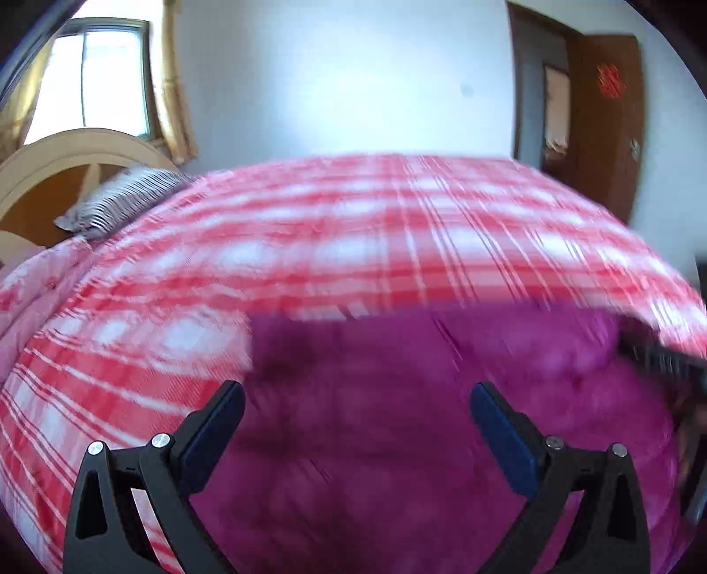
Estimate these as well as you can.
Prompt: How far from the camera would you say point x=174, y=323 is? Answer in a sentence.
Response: In camera coordinates, point x=174, y=323 has a depth of 24.4 cm.

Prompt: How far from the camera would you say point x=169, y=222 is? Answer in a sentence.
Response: In camera coordinates, point x=169, y=222 has a depth of 54.2 cm.

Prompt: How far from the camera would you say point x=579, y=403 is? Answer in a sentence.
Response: In camera coordinates, point x=579, y=403 has a depth of 13.2 cm.

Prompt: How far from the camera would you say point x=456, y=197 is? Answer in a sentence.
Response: In camera coordinates, point x=456, y=197 has a depth of 50.2 cm.

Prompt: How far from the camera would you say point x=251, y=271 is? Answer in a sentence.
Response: In camera coordinates, point x=251, y=271 has a depth of 31.4 cm.

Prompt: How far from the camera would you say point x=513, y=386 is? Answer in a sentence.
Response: In camera coordinates, point x=513, y=386 has a depth of 15.3 cm.

